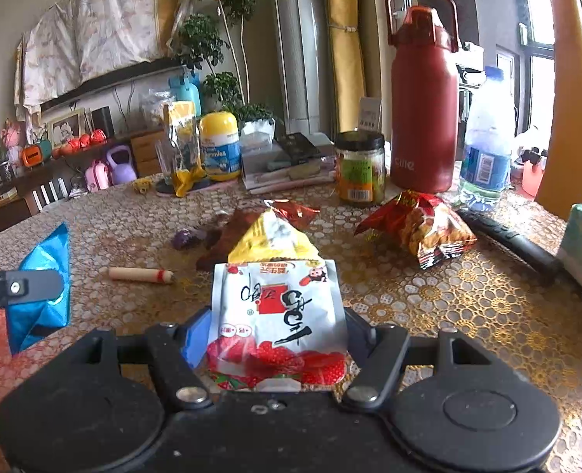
How far does the spot at x=148, y=15 lie from the point of view of this shot (cm)? No need to be exact.
Answer:
approx. 116 cm
The spot at x=59, y=138 from the spot at x=415, y=205, distance (cm)? No need to be exact.
Answer:
approx. 209 cm
How far apart are the spot at x=152, y=21 and the spot at x=377, y=14 in real space, point to point (cm)? No need to be exact.
Answer:
approx. 124 cm
Tell me the distance from the viewpoint to the spot at x=377, y=14. Measure in cm. No need to be exact.
Answer:
approx. 105 cm
